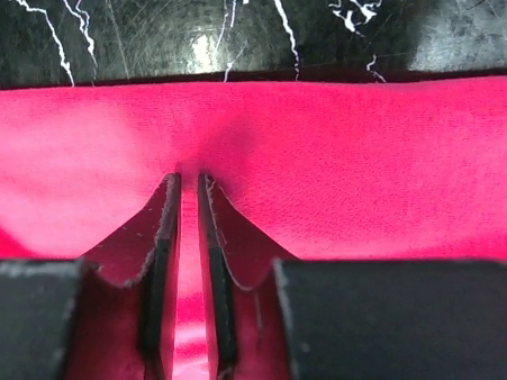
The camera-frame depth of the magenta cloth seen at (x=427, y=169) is 4.8in.
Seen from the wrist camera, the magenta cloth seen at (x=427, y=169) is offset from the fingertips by 2.6in to the right.
